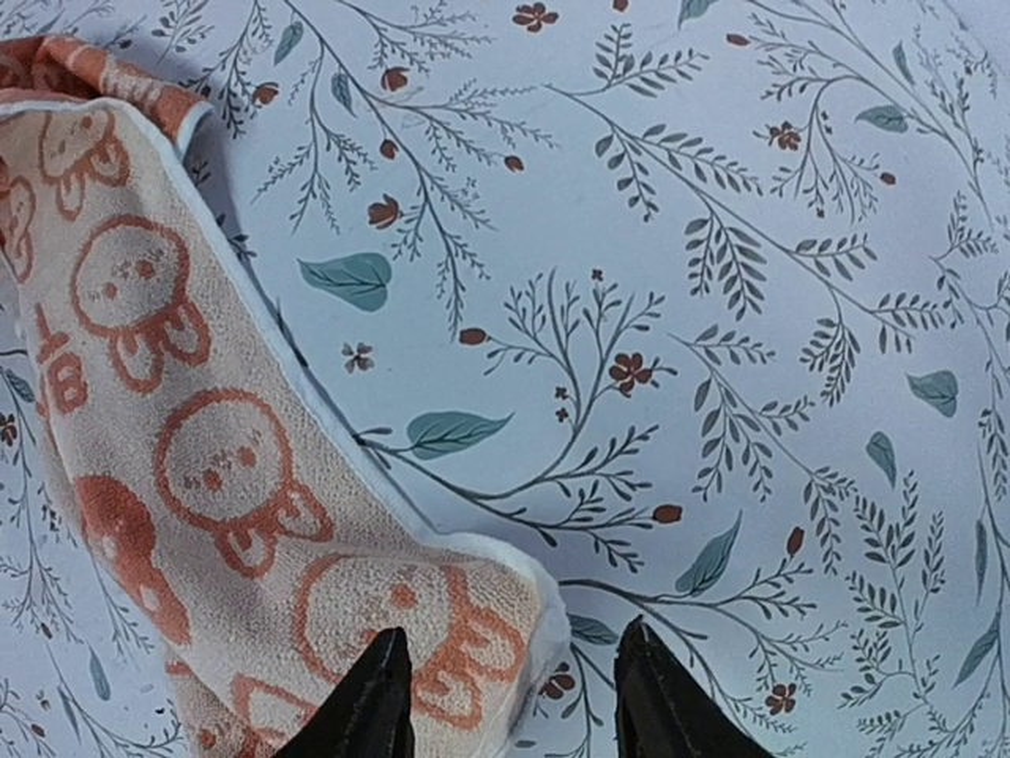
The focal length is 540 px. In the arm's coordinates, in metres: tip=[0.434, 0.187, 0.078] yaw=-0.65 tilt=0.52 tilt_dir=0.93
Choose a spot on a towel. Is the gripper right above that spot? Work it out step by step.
Towel: at (205, 472)
Spot straight below the gripper: (514, 588)
Error right in the image: about -0.101 m
Error up in the image: about 0.027 m
Image right, in the arm's axes = (cos(yaw), sin(yaw)) = (cos(-0.65), sin(-0.65)) = (0.796, -0.605)
Image up, in the arm's axes = (-sin(yaw), cos(yaw)) = (0.605, 0.796)
Move = error right * image right + error up * image up = -0.101 * (0.796, -0.605) + 0.027 * (0.605, 0.796) = (-0.064, 0.083) m
Goal = tip + move = (0.434, 0.187) + (-0.064, 0.083) = (0.370, 0.270) m
Length of the move = sqrt((-0.064)^2 + 0.083^2) = 0.105 m
Lined up (within 0.02 m)? 0.105 >= 0.02, so no
